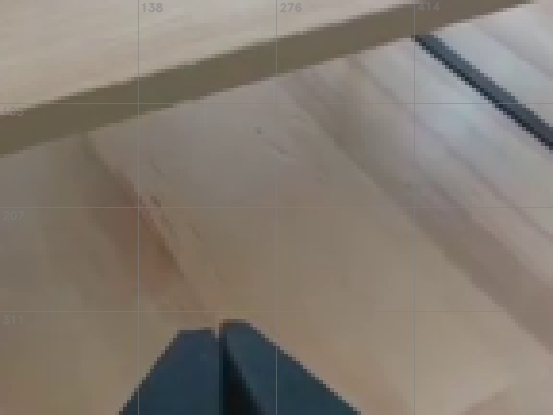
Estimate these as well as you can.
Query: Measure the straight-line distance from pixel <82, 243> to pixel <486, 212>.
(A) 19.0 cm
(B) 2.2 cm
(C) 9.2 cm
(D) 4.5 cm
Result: A
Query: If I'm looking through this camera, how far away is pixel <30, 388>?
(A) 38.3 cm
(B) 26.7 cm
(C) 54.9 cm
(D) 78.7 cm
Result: B
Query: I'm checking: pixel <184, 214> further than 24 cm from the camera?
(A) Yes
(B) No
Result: A
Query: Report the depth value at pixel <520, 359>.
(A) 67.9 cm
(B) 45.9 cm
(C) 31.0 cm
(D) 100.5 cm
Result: C
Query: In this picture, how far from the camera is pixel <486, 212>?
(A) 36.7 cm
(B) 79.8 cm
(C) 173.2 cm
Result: A
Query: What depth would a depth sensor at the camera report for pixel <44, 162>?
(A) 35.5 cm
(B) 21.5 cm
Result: A
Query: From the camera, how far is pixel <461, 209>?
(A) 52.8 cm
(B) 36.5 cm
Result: B
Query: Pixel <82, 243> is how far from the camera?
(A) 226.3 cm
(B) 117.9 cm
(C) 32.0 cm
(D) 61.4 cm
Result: C
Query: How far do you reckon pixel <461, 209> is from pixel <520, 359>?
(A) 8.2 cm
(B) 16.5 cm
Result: A
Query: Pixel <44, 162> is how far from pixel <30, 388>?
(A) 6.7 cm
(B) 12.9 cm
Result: B
